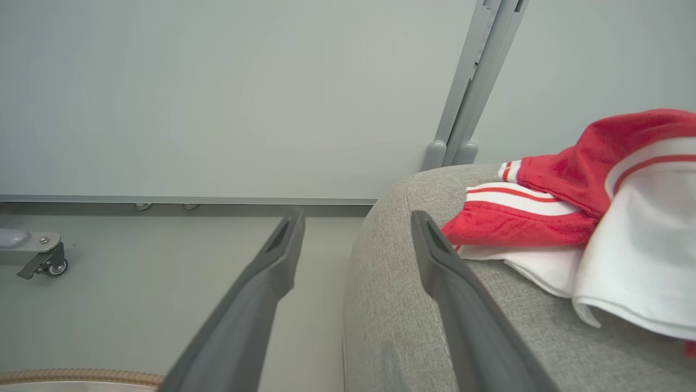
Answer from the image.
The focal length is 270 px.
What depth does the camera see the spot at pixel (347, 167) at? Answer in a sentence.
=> By my estimate, the spot at pixel (347, 167) is 56.6 cm from the camera.
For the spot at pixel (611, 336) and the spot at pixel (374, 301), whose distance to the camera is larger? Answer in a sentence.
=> Of the spot at pixel (611, 336) and the spot at pixel (374, 301), the one with the larger depth is the spot at pixel (374, 301).
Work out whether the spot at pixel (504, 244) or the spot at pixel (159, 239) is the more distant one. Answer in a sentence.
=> Of the spot at pixel (504, 244) and the spot at pixel (159, 239), the more remote from the camera is the spot at pixel (159, 239).
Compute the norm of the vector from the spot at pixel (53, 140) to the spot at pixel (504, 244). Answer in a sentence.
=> The straight-line distance between the spot at pixel (53, 140) and the spot at pixel (504, 244) is 72.9 cm.
